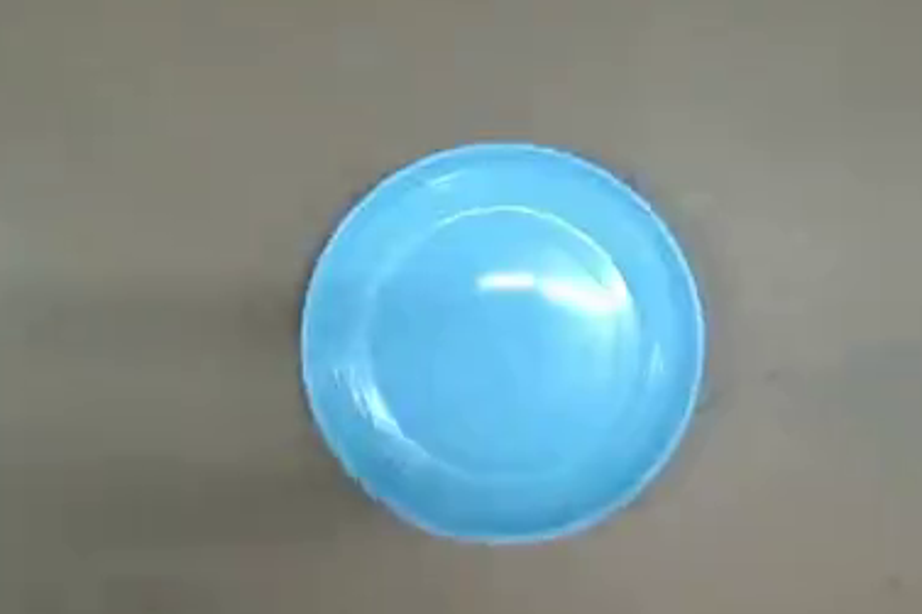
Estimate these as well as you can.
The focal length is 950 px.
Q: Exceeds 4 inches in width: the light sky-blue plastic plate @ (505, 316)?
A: Yes.
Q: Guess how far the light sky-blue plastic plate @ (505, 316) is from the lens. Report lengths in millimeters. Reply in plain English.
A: Relative to the camera, the light sky-blue plastic plate @ (505, 316) sits at a depth of 486 millimeters.
